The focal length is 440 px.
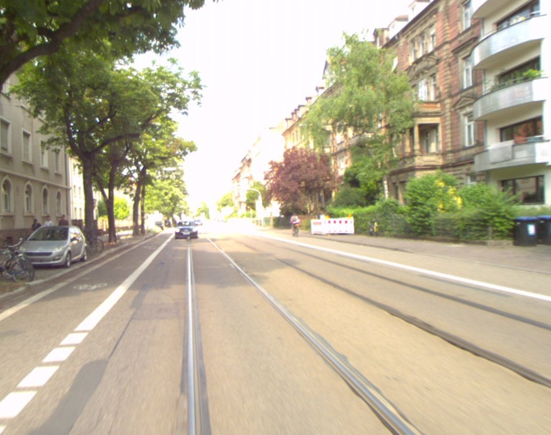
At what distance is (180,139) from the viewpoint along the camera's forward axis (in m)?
36.9

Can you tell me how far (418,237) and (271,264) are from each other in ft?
38.2

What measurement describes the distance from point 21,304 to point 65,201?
77.9 feet

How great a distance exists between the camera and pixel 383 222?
27.2 m

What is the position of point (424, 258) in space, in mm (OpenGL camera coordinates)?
(4783, -1416, -16471)

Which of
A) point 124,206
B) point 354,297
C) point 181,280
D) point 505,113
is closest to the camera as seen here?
point 354,297

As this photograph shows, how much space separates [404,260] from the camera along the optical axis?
1561 centimetres

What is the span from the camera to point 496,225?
18633 millimetres

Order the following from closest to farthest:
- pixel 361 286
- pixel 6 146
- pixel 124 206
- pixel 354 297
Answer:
pixel 354 297 < pixel 361 286 < pixel 6 146 < pixel 124 206

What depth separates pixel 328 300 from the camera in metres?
8.53

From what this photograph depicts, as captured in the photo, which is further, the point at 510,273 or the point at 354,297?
the point at 510,273

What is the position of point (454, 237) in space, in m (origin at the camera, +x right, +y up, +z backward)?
(7.29, -0.86, -21.08)

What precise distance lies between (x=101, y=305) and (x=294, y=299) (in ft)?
12.4

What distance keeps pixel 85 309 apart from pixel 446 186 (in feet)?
62.2

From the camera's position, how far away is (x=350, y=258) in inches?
630

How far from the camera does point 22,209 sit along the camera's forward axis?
71.0ft

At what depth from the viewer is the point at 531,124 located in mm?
28150

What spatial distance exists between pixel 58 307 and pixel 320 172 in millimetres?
39309

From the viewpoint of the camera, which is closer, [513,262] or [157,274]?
[157,274]

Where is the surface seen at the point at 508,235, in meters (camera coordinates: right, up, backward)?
(8.37, -0.70, -18.81)

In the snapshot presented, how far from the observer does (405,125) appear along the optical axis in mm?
30329

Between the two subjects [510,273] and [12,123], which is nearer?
[510,273]

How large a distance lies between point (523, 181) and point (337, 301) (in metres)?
23.3
